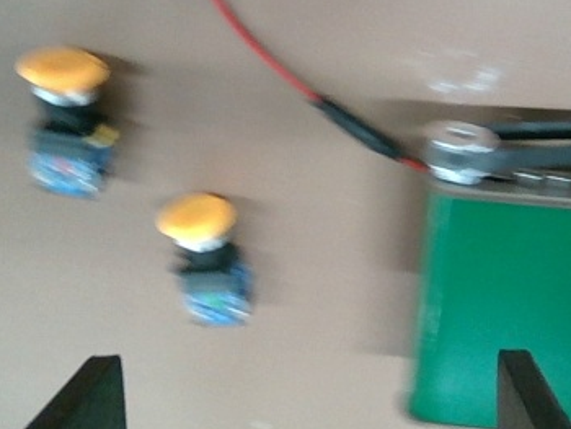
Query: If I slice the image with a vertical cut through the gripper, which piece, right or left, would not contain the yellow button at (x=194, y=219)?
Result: Right.
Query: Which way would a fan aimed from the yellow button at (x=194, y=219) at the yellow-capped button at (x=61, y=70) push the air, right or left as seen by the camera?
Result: Left.
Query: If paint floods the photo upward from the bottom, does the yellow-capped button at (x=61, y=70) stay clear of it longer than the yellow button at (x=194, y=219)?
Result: Yes.
